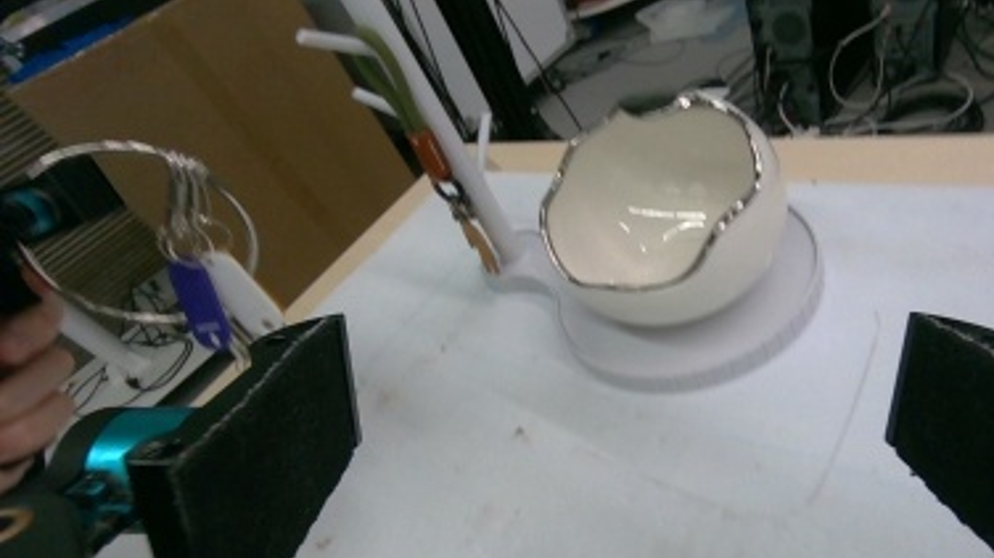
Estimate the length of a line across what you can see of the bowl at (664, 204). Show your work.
Physical size ≈ 12.7 cm
Edges: (546, 243), (780, 184)
Apparent size = √((780 − 546)² + (243 − 184)²) = 241 px
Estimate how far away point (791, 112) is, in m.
1.544
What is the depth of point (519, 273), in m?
0.434
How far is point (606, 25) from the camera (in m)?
2.708
